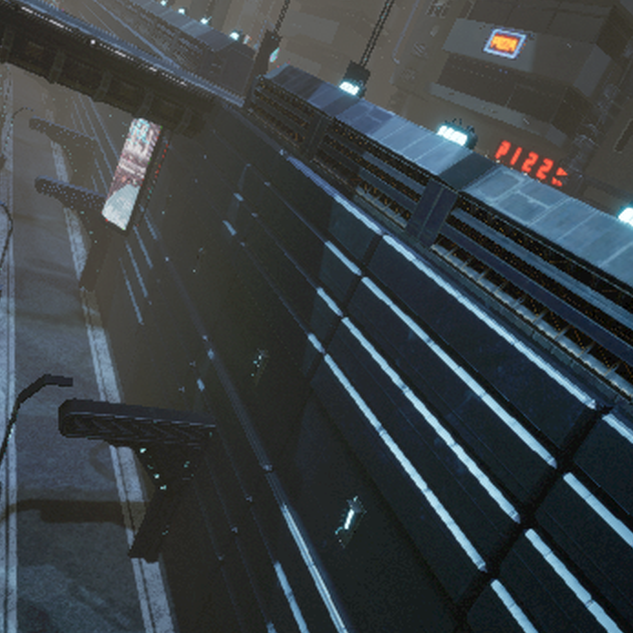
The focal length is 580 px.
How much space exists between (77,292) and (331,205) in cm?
2159

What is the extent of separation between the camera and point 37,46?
19.7 m

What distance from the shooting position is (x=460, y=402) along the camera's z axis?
8768 mm

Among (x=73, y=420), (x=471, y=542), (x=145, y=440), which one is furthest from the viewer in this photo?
(x=145, y=440)

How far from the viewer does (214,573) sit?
1464 centimetres

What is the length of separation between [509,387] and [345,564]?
4.95 meters

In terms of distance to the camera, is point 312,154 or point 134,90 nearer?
point 312,154

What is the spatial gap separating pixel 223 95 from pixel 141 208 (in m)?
7.60

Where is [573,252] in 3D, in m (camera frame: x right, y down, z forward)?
(3.82, -0.95, 8.18)

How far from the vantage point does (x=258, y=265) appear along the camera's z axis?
16.2 metres

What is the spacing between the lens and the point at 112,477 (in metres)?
20.3

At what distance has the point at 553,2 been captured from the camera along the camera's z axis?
2246 cm

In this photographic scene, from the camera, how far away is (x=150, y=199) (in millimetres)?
27517

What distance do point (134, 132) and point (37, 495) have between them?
2091 cm

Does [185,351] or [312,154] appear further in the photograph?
[185,351]

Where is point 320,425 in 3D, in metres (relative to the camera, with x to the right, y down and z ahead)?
(0.15, 2.32, 12.33)

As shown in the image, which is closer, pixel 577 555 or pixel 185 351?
pixel 577 555

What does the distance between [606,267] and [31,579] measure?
1568 cm

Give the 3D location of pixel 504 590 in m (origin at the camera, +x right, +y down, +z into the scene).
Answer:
(2.55, 3.71, 7.44)

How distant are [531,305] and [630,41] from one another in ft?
53.5

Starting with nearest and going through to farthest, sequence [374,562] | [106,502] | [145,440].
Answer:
1. [374,562]
2. [145,440]
3. [106,502]

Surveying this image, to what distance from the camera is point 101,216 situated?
27.8 metres

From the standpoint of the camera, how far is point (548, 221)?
892 centimetres
